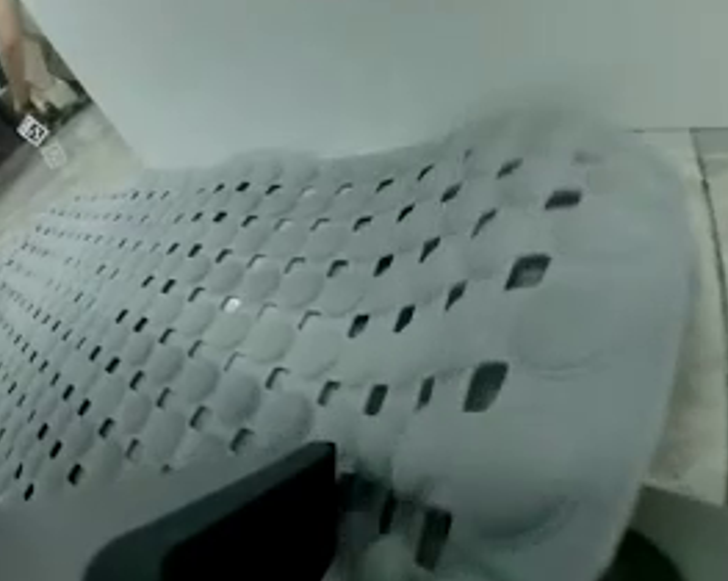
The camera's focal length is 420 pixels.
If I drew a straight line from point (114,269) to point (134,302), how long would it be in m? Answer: 0.084 metres
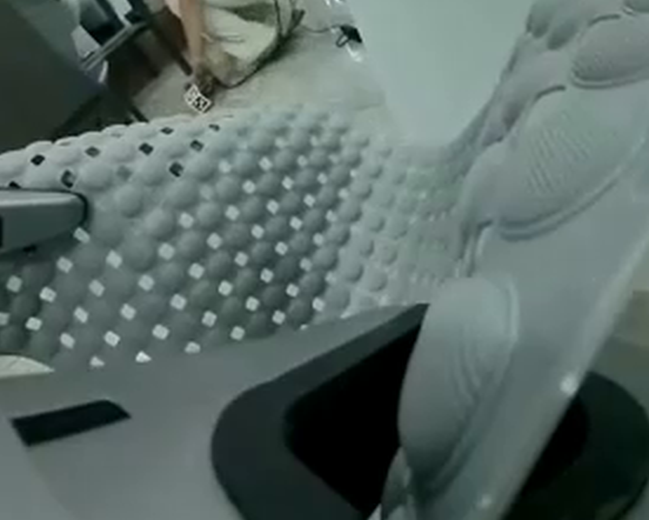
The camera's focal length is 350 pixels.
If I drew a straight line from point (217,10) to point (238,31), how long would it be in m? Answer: 0.122 metres
